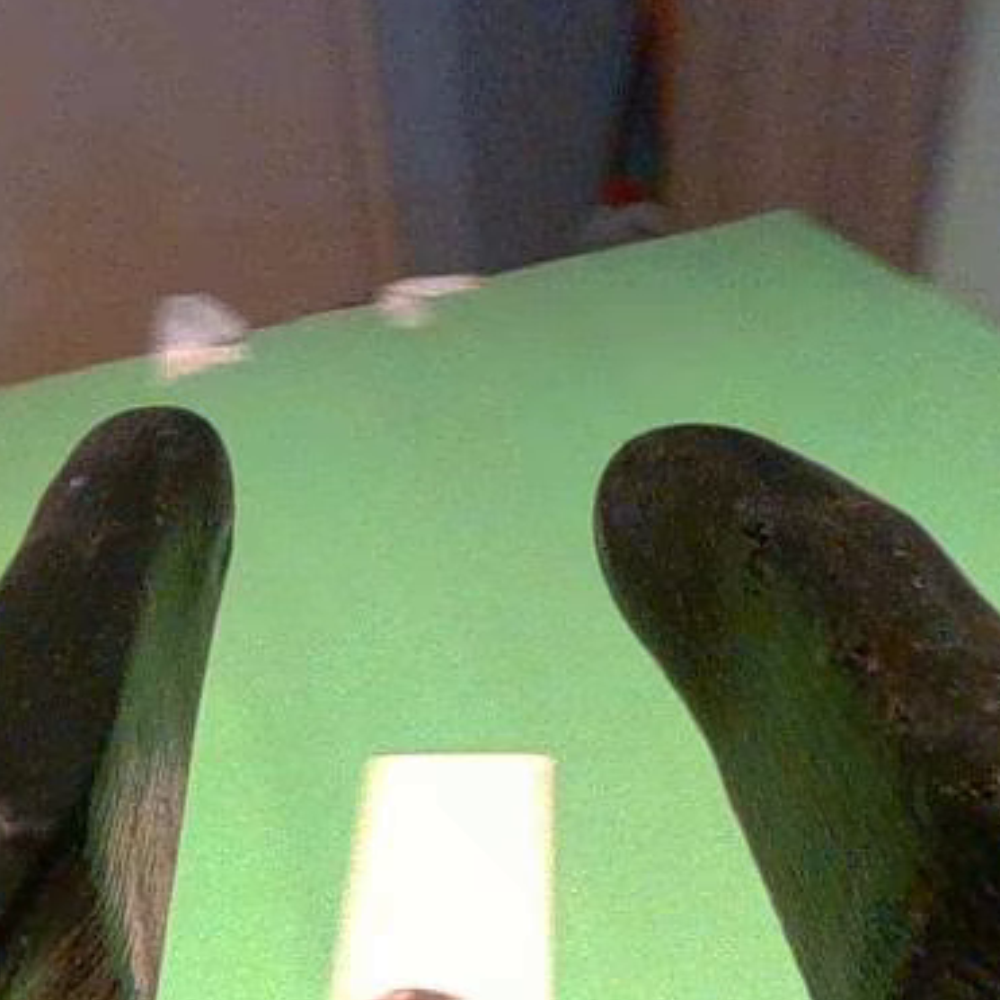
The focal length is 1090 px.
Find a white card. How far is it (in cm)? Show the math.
Position in the image: (446, 885)
Edge pixels: (442, 753), (442, 993)
Span in pixels = 993 - 753 = 240 px
Physical span ≈ 6.4 cm
Depth = focal length * physical span / span in pixels = 1090 * 6.4 / 240 = 29.1 cm
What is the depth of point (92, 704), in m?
0.062
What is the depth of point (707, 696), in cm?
8.8
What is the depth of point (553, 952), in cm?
26.4
